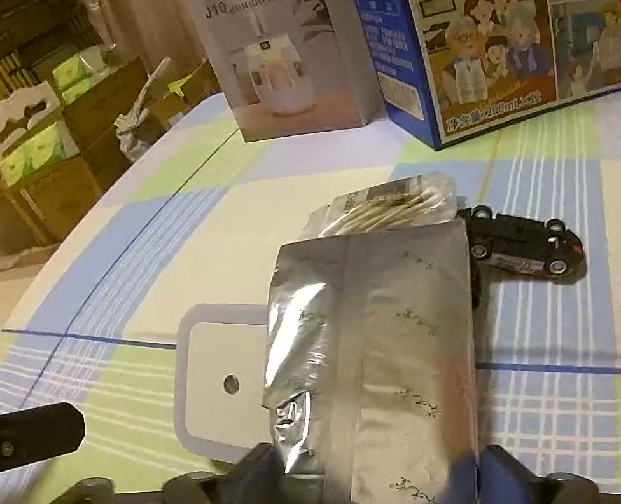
[INFO] range to the spot at pixel (214, 452) (millimeters): 180
[INFO] depth offset the spot at pixel (32, 442) relative to the spot at pixel (417, 492) (millimeters): 29
[INFO] the spot at pixel (137, 351) camera distance (millimeters): 285
[INFO] the spot at pixel (14, 170) / the spot at pixel (137, 351) distance (millimeters): 1068
